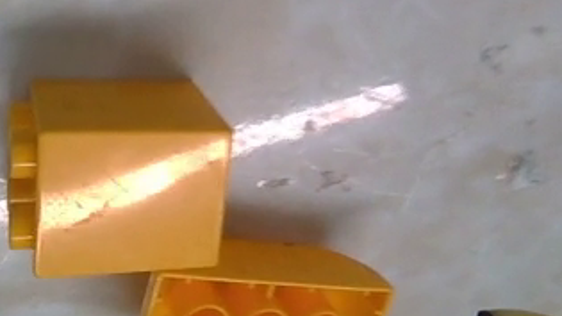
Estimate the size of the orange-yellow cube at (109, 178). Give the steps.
Real size ≈ 4.5 cm
Opposite edges: (9, 178), (225, 178)
Size in pixels = 225 - 9 = 216 px
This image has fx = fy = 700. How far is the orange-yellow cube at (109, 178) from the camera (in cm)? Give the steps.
Distance from the camera = focal length · real size / size in pixels = 700 · 4.5 / 216 = 14.6 cm
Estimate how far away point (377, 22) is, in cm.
17.9
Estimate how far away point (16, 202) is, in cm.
14.3
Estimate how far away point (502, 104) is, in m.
0.20
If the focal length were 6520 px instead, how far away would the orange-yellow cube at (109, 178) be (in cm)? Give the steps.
Distance from the camera = focal length · real size / size in pixels = 6520 · 4.5 / 216 = 135.8 cm
